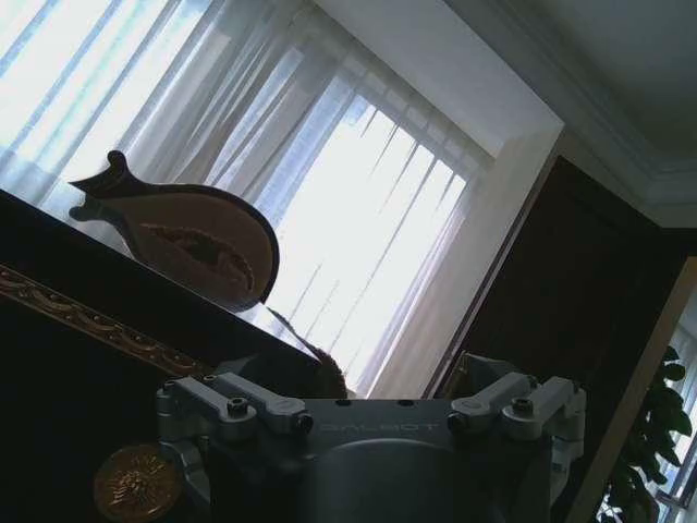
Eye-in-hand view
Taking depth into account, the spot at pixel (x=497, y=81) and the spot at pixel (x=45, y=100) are 227 cm apart.
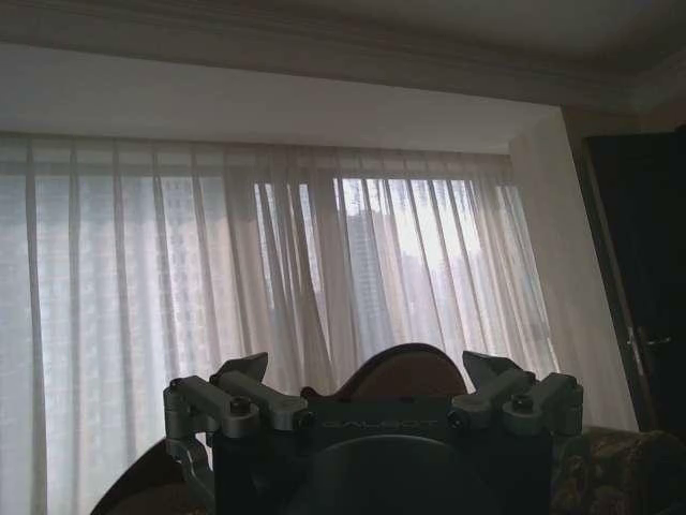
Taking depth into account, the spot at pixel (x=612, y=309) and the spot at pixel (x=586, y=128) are 107 cm apart.
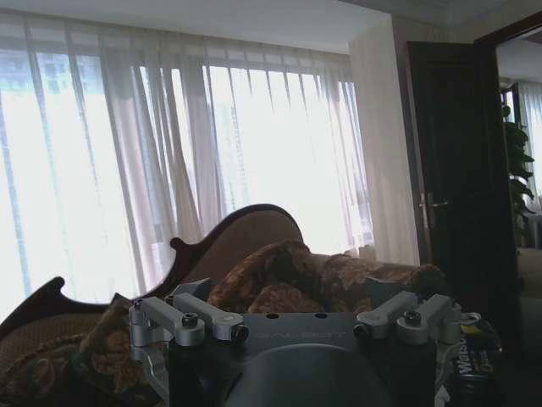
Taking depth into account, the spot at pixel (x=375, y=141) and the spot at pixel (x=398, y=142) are 22 cm apart.
